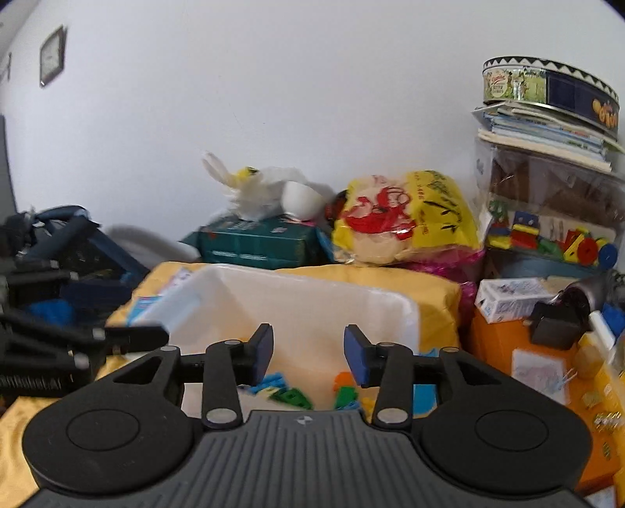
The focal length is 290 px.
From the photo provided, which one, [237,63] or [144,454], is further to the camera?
[237,63]

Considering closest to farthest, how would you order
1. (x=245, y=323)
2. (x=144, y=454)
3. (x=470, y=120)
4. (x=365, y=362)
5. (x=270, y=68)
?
(x=144, y=454) → (x=365, y=362) → (x=245, y=323) → (x=470, y=120) → (x=270, y=68)

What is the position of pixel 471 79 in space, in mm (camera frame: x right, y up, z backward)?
(342, 393, -457)

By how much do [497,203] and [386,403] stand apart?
0.430 m

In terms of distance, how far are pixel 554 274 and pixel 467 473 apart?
0.456m

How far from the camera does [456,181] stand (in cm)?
57.7

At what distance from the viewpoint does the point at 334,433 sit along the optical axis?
5.2 cm

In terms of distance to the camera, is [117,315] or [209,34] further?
[209,34]

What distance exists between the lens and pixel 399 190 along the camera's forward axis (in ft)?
1.527

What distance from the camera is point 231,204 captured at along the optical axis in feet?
2.017

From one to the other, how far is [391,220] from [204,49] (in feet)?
2.159

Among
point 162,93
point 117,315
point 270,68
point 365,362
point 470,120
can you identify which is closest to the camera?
point 365,362

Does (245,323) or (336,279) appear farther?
(336,279)

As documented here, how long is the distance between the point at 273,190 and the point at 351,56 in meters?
0.355

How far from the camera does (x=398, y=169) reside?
61.0cm

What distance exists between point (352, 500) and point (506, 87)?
447 millimetres

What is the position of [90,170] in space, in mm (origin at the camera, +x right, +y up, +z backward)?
(-881, 373, -881)

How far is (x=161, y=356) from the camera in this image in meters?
0.079

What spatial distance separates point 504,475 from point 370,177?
551 millimetres

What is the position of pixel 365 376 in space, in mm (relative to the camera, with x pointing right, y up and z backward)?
(19, -38, -93)

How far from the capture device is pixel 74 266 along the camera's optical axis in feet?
2.618

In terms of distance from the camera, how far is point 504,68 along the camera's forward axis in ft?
0.862

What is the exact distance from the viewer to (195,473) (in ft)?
0.129
